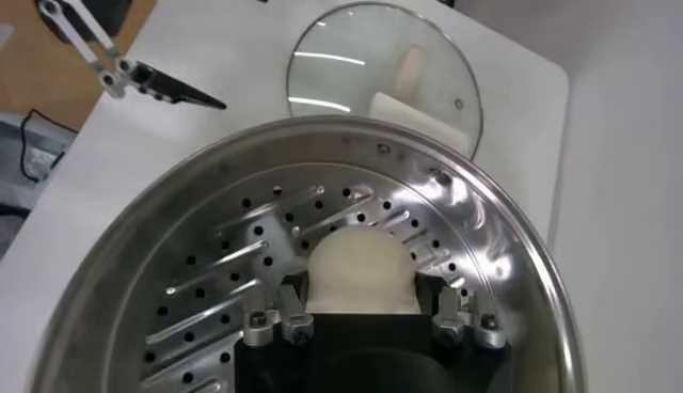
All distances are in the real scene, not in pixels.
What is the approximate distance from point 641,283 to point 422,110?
1.049ft

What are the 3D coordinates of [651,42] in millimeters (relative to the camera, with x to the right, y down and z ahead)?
(419, -213, 476)

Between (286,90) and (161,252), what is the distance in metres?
0.279

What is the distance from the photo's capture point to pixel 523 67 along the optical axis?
1.814ft

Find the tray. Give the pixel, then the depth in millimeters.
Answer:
(236,257), 246 millimeters

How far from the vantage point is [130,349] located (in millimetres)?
212

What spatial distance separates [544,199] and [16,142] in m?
1.140

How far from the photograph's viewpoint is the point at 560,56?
25.65 inches

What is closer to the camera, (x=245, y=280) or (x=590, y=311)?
(x=245, y=280)

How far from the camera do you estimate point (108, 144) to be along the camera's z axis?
0.375 metres

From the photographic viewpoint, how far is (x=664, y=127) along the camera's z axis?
41.2 centimetres

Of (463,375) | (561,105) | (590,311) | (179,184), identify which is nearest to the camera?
(463,375)

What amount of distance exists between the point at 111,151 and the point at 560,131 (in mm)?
621

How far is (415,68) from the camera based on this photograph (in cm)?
41.2

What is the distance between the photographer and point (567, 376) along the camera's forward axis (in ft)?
0.698

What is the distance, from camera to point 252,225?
0.254 metres

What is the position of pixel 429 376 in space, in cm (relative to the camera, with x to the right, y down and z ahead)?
(2.9, 6.1, 11.8)

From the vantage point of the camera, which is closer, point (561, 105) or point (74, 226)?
point (74, 226)
